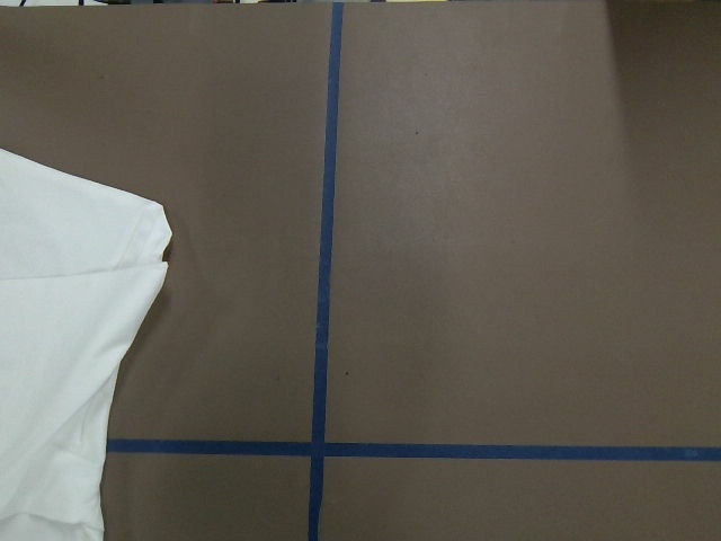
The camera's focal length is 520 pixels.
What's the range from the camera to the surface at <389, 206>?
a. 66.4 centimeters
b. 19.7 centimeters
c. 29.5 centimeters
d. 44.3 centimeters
d

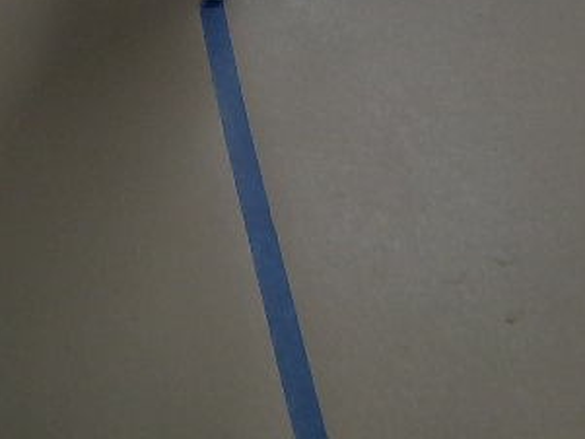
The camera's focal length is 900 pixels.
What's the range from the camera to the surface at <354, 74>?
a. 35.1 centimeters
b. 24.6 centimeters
a

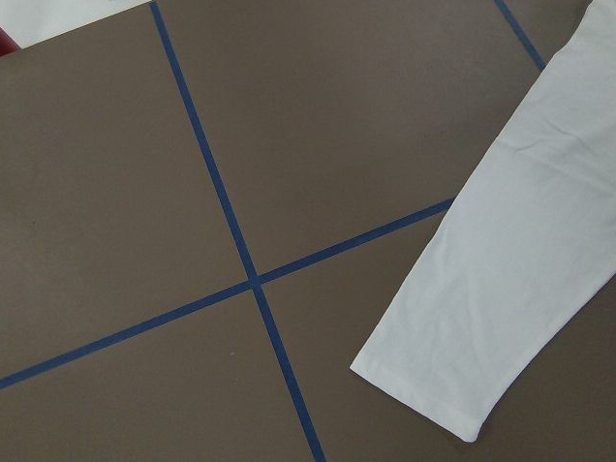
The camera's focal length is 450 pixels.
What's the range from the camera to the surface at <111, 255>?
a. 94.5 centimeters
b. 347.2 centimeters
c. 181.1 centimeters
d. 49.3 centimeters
d

